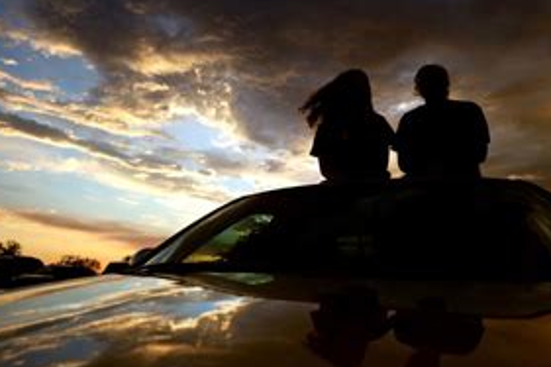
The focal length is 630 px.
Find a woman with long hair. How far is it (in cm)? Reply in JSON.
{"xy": [348, 130], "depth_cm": 329.1}
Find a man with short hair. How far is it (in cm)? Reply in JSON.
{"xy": [442, 132], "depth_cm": 307.4}
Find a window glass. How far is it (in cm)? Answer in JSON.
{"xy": [402, 236], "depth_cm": 188.0}
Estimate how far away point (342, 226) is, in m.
2.009
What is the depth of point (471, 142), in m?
3.071
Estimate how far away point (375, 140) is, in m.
3.267
